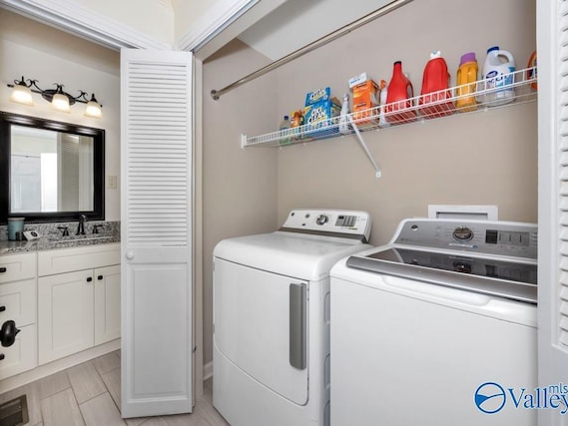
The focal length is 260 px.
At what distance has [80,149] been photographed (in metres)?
2.56

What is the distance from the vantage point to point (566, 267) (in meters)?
0.61

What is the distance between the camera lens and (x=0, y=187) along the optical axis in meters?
2.16

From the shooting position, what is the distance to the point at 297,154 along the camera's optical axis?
2.24 metres

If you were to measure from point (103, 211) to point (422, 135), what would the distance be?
292 cm

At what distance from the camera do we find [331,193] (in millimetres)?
2004

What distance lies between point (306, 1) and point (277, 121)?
2.96 feet

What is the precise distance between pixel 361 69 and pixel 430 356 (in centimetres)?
174

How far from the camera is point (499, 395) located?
73 centimetres

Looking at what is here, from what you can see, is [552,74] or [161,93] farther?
[161,93]

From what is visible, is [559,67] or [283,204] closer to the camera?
[559,67]

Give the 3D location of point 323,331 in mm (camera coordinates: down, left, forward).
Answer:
(515, -172, 1152)

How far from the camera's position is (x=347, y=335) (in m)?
1.06

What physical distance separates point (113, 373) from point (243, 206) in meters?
1.67

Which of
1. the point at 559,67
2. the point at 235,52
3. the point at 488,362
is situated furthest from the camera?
the point at 235,52

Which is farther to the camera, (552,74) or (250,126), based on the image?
(250,126)

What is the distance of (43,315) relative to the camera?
1981mm

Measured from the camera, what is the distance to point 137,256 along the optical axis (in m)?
1.61

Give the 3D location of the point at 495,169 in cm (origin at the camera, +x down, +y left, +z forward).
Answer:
(-22, -105, 134)

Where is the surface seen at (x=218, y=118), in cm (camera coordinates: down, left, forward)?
(-73, 51, 202)

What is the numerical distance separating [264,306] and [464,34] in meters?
1.75

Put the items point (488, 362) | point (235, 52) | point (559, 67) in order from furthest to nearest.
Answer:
point (235, 52)
point (488, 362)
point (559, 67)

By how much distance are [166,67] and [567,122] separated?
1836mm
